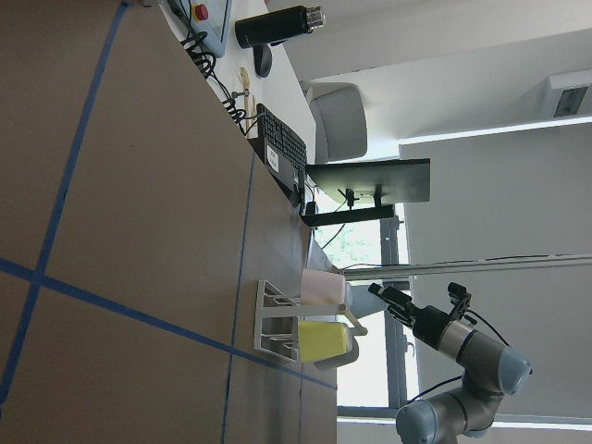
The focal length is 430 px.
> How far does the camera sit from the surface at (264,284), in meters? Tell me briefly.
Looking through the camera, the surface at (264,284) is about 0.844m away.
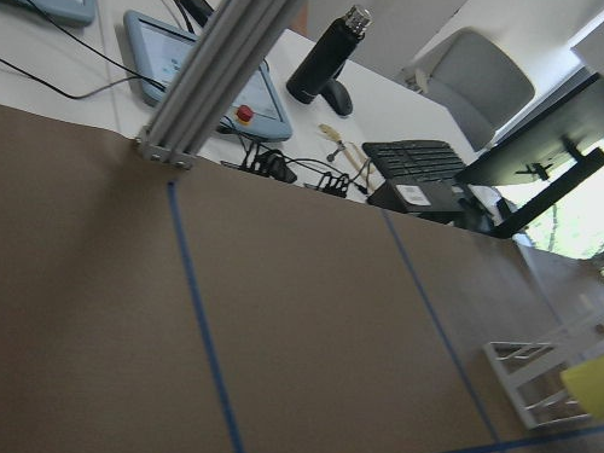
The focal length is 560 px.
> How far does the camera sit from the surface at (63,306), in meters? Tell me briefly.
Looking through the camera, the surface at (63,306) is about 0.477m away.
